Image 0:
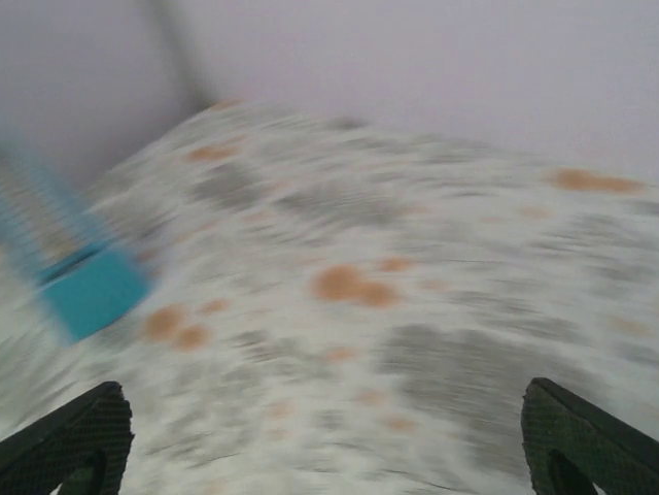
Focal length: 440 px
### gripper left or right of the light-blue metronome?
Right

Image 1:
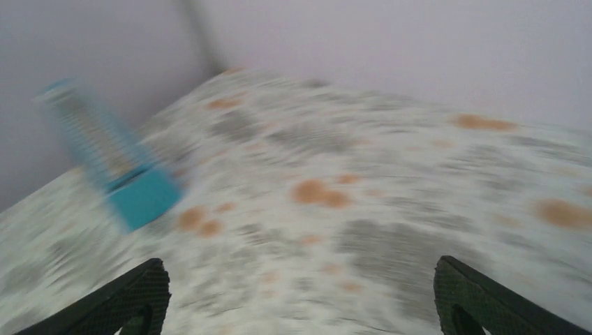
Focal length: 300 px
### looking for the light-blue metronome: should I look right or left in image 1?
Left

